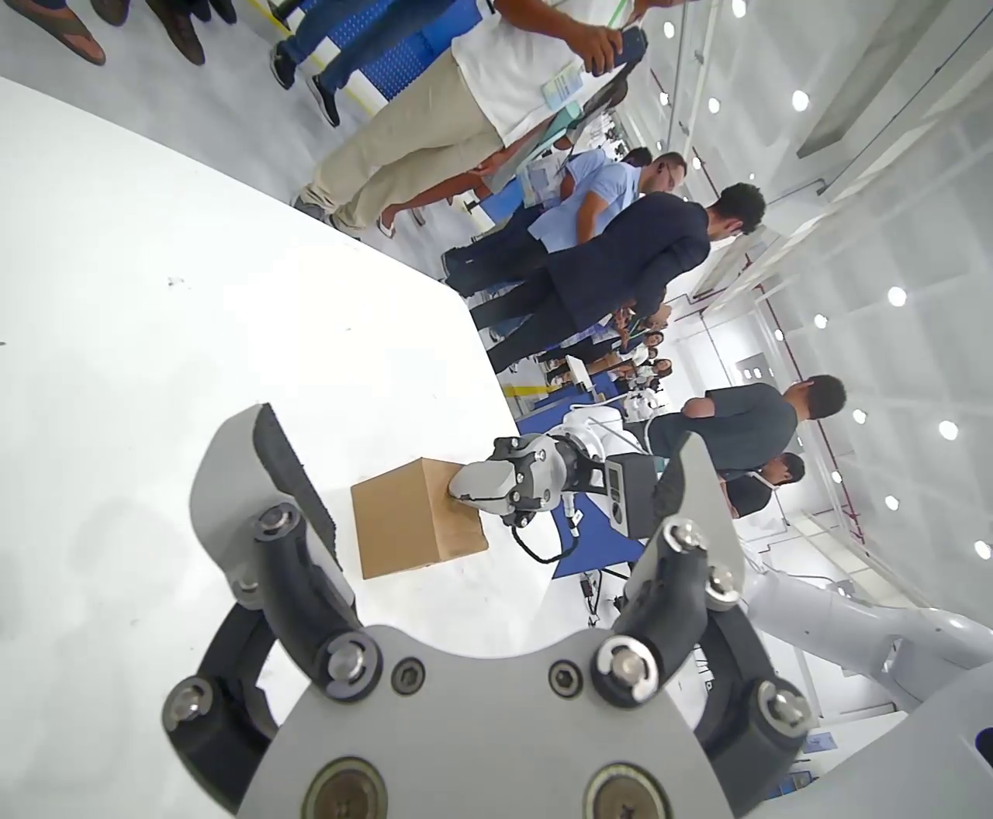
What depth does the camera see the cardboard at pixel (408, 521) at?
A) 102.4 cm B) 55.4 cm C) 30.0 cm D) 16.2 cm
C
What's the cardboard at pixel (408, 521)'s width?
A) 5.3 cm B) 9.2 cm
B
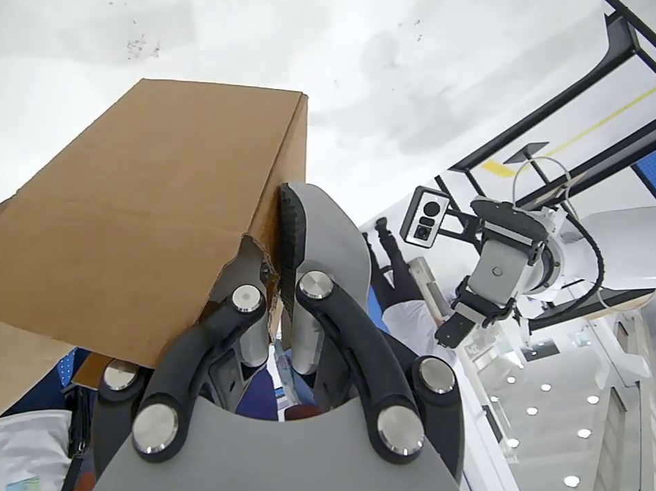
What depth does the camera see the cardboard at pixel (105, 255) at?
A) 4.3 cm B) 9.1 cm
B
